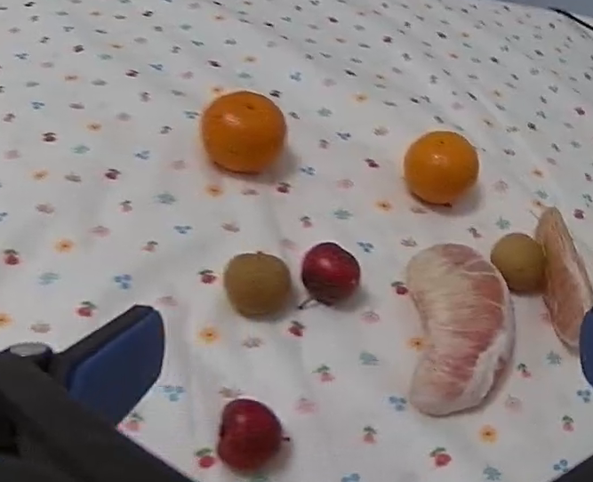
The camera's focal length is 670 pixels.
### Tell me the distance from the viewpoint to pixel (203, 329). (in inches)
~10.6 inches.

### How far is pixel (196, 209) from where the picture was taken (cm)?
~31.8 centimeters.

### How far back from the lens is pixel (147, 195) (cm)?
~31.9 centimeters.

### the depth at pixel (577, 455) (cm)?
~25.1 centimeters.

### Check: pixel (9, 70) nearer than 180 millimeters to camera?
No.

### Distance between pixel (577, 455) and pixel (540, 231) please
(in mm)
~116 millimeters.

